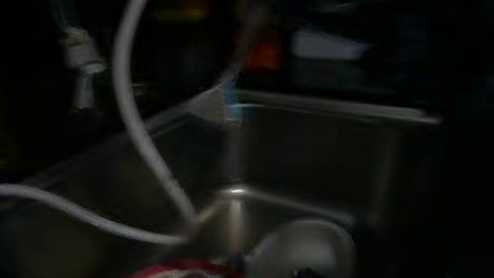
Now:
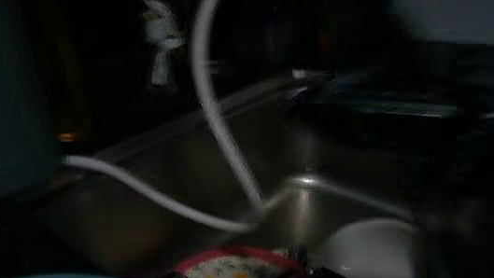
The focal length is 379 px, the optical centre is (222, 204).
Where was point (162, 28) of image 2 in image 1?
[82, 53]
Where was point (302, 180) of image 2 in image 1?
[231, 191]
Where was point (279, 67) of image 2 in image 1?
[200, 87]
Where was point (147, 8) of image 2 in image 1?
[66, 35]
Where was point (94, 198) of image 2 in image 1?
[26, 225]
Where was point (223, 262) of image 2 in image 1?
[163, 277]
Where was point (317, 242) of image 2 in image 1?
[250, 247]
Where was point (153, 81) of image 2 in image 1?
[76, 105]
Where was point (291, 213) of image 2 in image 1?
[224, 223]
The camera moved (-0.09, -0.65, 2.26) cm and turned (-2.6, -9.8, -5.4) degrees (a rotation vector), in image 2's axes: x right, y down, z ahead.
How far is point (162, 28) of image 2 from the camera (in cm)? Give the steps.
Same point in image 1: (82, 53)
Lens distortion: small
With the camera's turn undone = (82, 53) rotated by (2.6, 9.8, 5.4) degrees = (165, 31)
Disparity in x = 165 - 162 = 3 px, too small to triangulate
Depth by eye ~ 47.7 cm
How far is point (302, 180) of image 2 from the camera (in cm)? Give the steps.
Same point in image 1: (231, 191)
Lens distortion: small
With the camera's turn undone = (231, 191) rotated by (2.6, 9.8, 5.4) degrees = (299, 177)
Disparity in x = 299 - 302 = -3 px, too small to triangulate
Depth by eye ~ 67.7 cm
